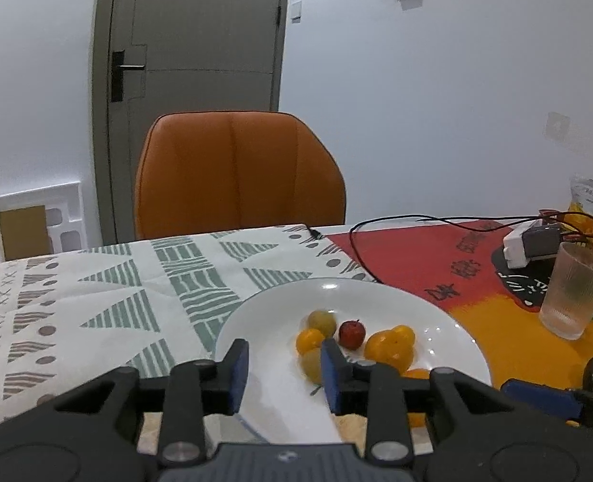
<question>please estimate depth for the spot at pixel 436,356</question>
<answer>It's 0.274 m away.</answer>
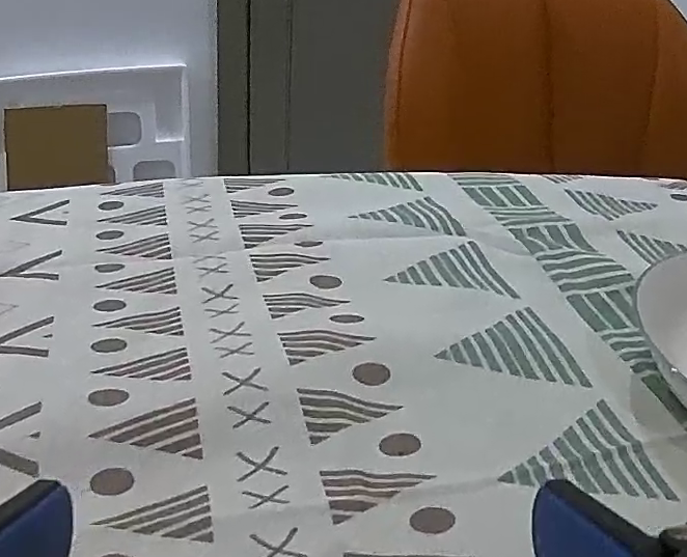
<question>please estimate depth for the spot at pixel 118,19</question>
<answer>It's 1.622 m away.</answer>
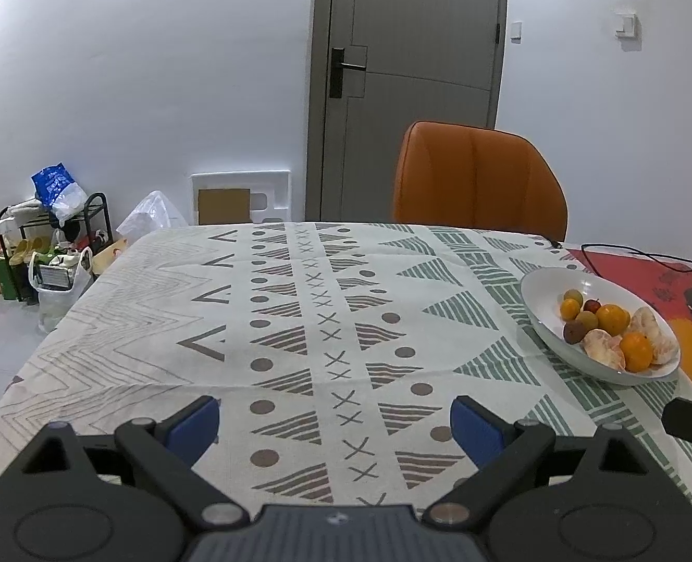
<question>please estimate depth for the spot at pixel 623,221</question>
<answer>It's 0.958 m away.</answer>
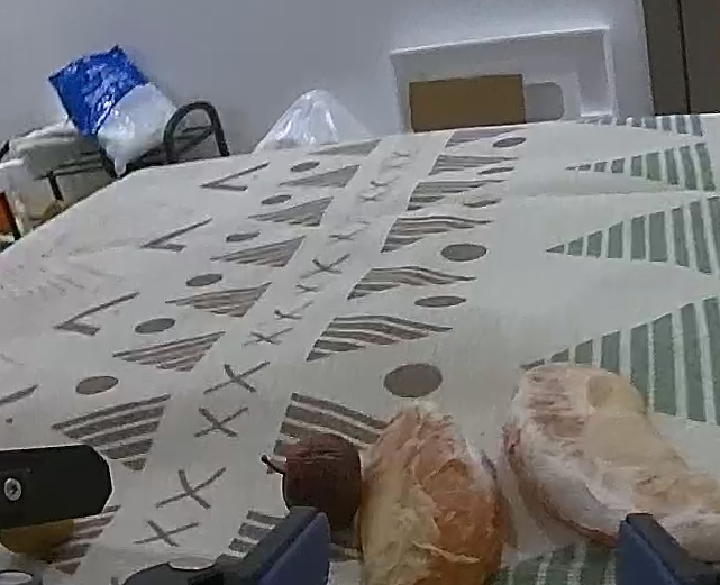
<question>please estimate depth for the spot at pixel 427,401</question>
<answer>It's 0.263 m away.</answer>
